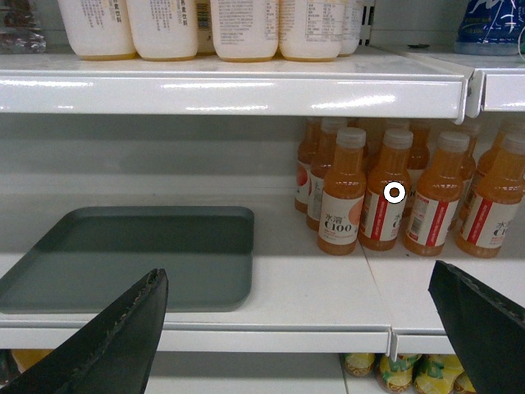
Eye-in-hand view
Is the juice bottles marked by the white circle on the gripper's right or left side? right
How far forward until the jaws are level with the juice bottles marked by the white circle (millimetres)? 354
